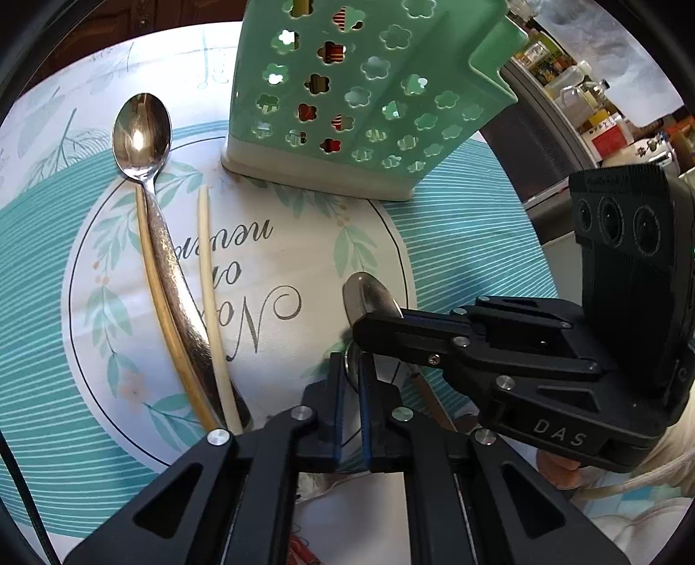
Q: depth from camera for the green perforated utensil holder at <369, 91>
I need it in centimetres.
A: 8.4
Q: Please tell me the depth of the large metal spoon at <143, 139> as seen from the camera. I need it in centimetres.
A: 10.2
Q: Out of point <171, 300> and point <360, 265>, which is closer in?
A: point <171, 300>
